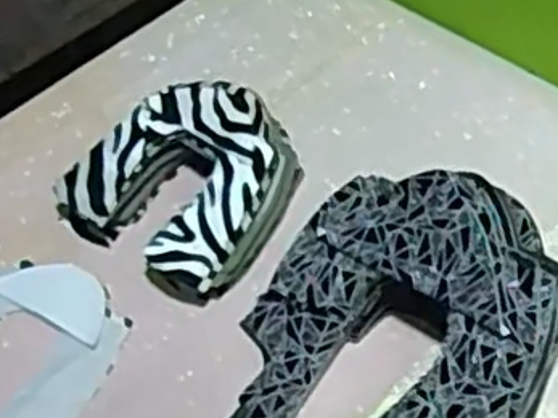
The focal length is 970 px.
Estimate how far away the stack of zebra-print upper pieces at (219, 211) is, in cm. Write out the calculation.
Opposite edges: (94, 244), (250, 88)
Actual size ≈ 17.0 cm
Apparent size = √((250 − 94)² + (244 − 88)²) = 221 px
Distance from the camera = focal length × actual size / apparent size = 970 × 17.0 / 221 = 74.6 cm
